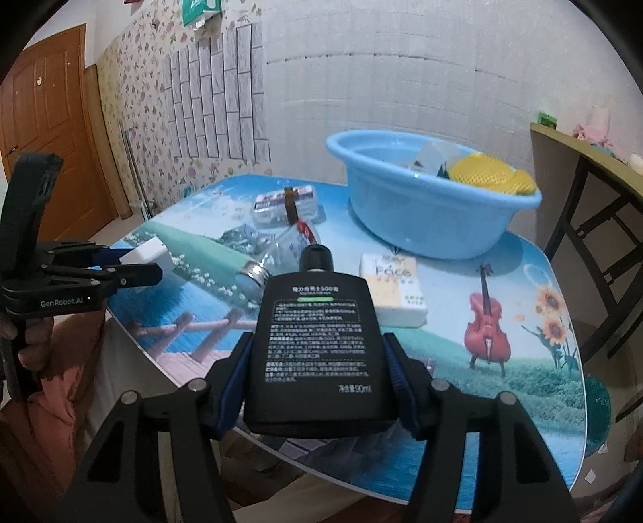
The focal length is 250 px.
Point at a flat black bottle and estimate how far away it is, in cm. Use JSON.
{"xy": [318, 346], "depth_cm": 10.2}
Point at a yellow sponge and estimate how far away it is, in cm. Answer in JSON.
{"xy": [490, 173], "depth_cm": 17.0}
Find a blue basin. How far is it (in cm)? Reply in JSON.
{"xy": [426, 213], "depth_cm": 18.8}
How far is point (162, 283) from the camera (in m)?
0.212
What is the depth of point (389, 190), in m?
0.193
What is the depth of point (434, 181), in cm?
14.8
